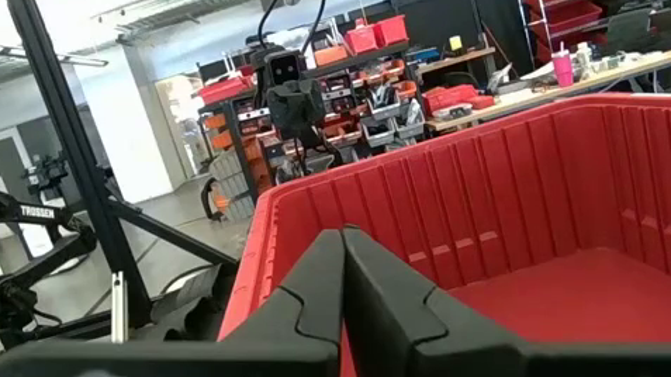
nearer the camera, the surface at (237,266) or the surface at (487,117): surface at (237,266)
nearer the camera, the surface at (293,189) or the surface at (346,159): surface at (293,189)
nearer the camera, the surface at (145,304) or the surface at (386,134): surface at (145,304)
the surface at (391,139) camera range (metres): 2.32
